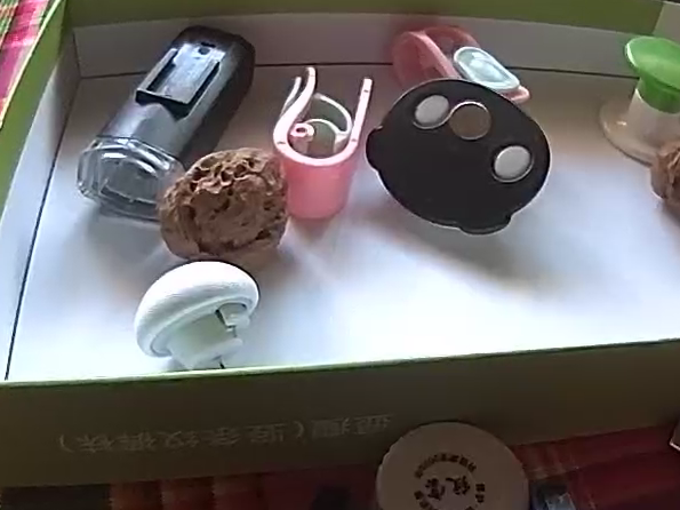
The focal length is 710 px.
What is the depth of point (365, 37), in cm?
21.3
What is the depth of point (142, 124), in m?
0.15
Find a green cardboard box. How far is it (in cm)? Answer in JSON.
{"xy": [324, 403], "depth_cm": 11.3}
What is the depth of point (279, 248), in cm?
16.7
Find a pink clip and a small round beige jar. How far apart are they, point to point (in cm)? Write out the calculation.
Pink clip: pixel (314, 145), depth: about 17.9 cm
Small round beige jar: pixel (450, 492), depth: about 11.6 cm
Offset in the image plane: about 8.3 cm
Depth offset = 17.9 - 11.6 = 6.3 cm
Distance = sqrt(offset in the image plane^2 + depth offset^2) = sqrt(8.3^2 + 6.3^2) = 10.4 cm
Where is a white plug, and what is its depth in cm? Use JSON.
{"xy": [197, 309], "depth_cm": 12.4}
